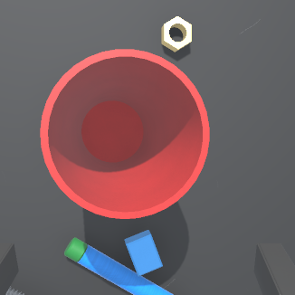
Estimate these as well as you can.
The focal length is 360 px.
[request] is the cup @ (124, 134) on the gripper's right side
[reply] no
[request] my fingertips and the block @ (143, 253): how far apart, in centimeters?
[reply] about 11.8 cm
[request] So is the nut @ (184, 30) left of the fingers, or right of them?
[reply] right
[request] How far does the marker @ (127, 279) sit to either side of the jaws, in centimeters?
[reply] 1.3 cm to the left
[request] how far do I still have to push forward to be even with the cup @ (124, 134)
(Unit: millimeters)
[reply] about 126 mm
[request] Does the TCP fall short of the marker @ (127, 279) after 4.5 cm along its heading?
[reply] yes
